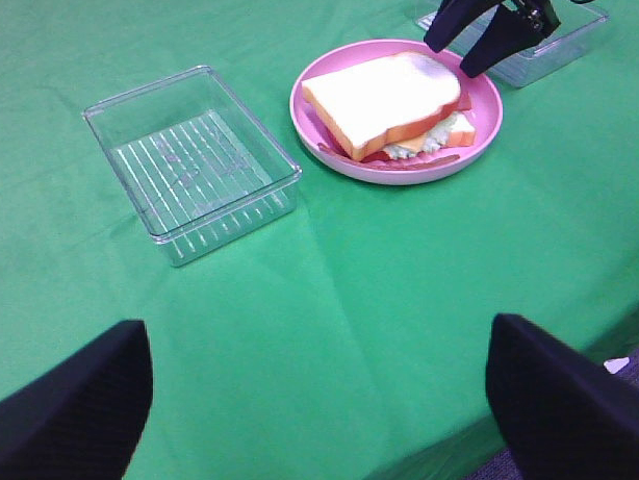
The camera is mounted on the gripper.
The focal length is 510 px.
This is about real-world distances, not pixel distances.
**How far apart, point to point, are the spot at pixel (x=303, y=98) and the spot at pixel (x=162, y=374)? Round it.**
~29 centimetres

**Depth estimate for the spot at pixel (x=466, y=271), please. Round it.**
~42 centimetres

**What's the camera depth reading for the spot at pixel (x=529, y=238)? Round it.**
~44 centimetres

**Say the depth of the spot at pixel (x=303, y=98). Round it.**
~52 centimetres

